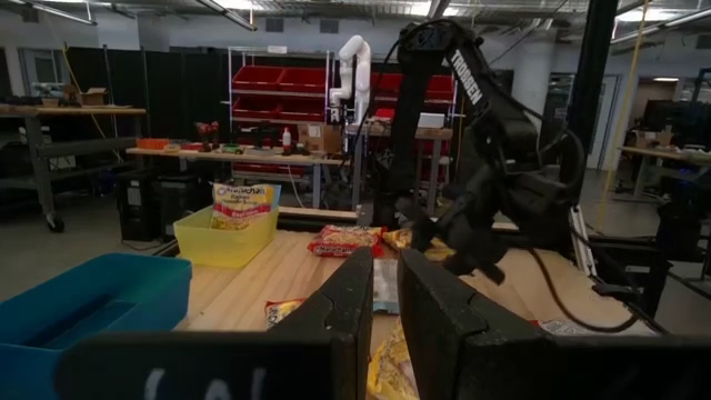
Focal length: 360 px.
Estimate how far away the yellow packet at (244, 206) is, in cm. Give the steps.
Actual size: about 11.0 cm
Edge pixels: (214, 206), (275, 207)
Apparent size = sqrt((275 - 214)^2 + (207 - 206)^2) = 61 px
Depth = focal length * actual size / apparent size = 360 * 11.0 / 61 = 64.9 cm
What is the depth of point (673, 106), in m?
4.520
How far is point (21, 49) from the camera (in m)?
3.950
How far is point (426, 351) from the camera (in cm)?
7.8
